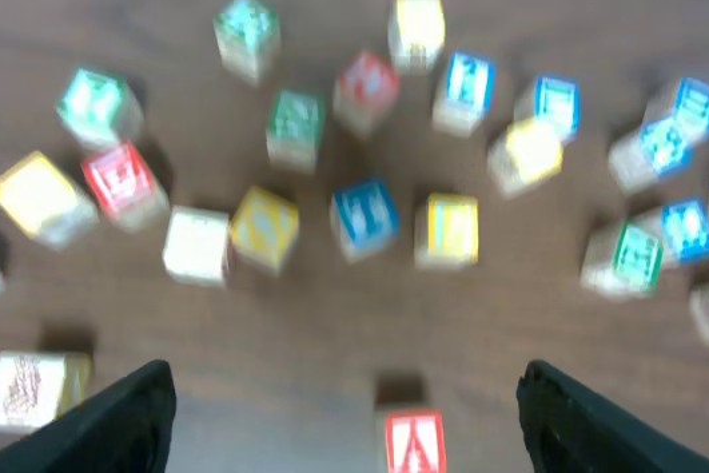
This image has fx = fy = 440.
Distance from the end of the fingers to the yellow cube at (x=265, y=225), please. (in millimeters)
152
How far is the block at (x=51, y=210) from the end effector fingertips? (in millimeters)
203
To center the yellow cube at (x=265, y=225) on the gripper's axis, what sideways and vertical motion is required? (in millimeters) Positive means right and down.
(-42, 28)
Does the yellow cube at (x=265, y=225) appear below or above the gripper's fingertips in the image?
above
